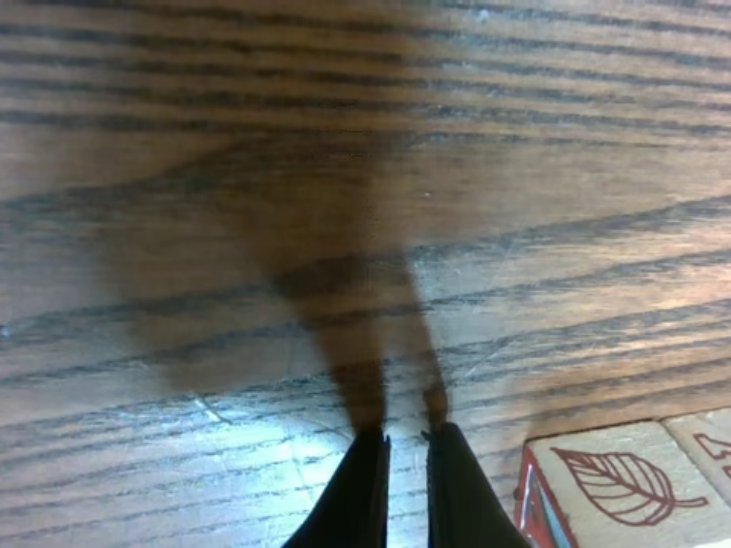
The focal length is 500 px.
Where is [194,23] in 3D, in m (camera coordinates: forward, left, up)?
(0.060, 0.020, 0.030)

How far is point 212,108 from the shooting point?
0.212 ft

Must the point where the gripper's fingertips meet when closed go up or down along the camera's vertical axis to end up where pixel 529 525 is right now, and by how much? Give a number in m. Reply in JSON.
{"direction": "down", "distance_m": 0.020}

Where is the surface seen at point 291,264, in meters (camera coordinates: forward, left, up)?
(0.077, 0.011, 0.002)

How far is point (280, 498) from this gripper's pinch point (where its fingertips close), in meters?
0.03

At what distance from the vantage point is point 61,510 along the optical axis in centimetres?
9.7

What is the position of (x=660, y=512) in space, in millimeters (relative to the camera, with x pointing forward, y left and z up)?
(83, -52, -42)

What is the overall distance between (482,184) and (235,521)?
8.4cm

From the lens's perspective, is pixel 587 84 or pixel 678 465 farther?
pixel 678 465

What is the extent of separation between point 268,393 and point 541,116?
0.209 feet

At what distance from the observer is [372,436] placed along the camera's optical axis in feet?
0.28

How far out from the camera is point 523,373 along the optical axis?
0.09 meters

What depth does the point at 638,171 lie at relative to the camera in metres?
0.07

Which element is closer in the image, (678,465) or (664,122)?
(664,122)

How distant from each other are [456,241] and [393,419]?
0.126 ft

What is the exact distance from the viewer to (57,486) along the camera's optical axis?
0.09 m

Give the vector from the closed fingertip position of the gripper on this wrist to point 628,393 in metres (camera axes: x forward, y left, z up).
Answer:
(0.004, -0.048, 0.009)

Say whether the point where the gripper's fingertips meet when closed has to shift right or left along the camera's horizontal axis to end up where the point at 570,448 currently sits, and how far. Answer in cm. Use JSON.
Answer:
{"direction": "right", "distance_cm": 3.6}

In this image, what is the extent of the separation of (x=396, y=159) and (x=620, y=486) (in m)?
0.07

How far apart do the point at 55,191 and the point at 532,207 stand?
67 mm

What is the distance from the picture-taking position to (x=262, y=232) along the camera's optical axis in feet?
0.24

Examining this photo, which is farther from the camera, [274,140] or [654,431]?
[654,431]

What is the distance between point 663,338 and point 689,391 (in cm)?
1.9

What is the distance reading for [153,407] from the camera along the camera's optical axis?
8.7cm

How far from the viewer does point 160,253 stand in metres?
0.07
